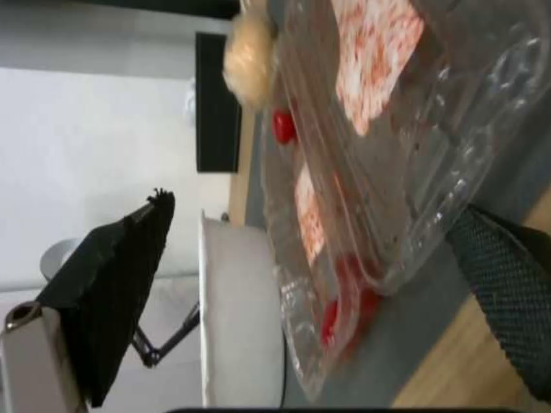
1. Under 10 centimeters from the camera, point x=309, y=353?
No
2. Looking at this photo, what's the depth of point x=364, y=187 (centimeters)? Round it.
About 19 centimeters
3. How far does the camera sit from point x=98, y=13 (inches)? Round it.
About 35 inches
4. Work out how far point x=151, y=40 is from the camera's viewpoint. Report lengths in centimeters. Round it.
About 87 centimeters
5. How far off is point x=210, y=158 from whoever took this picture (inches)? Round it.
About 29 inches
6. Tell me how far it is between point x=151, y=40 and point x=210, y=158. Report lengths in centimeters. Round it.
About 35 centimeters
